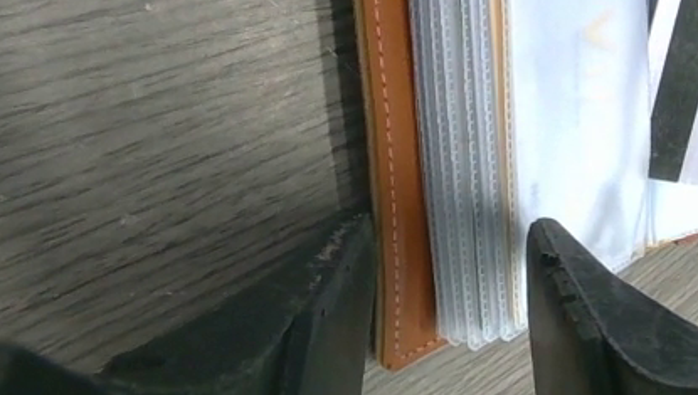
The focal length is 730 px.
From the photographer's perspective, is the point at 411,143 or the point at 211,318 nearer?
the point at 211,318

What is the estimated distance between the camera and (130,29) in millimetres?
122

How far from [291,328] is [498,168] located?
6.9 centimetres

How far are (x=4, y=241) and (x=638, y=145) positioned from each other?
13.2 cm

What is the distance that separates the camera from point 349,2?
14.1 centimetres

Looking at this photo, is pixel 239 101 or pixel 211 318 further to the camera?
pixel 239 101

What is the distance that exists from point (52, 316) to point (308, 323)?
0.055 metres

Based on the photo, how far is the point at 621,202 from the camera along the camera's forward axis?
0.167 m

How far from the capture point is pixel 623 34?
0.513 ft

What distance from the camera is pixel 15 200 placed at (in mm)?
120

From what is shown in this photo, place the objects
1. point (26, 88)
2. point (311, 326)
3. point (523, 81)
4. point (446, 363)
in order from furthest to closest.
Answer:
point (446, 363)
point (523, 81)
point (26, 88)
point (311, 326)

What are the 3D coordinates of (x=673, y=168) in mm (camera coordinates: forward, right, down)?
(174, 82, -7)

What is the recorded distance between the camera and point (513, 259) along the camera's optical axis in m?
0.152

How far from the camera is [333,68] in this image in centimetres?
14.2

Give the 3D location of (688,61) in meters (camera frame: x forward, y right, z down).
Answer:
(0.166, 0.083, -0.033)

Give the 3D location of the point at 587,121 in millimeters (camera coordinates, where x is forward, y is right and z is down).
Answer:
(154, 53, -17)

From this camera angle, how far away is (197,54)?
12.9 cm

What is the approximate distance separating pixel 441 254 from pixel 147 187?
2.31 inches

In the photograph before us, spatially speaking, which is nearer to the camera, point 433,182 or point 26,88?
point 26,88

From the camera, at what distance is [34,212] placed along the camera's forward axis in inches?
4.79

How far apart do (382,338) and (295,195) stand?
36mm

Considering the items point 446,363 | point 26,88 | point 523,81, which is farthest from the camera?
point 446,363

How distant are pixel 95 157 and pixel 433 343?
80 mm
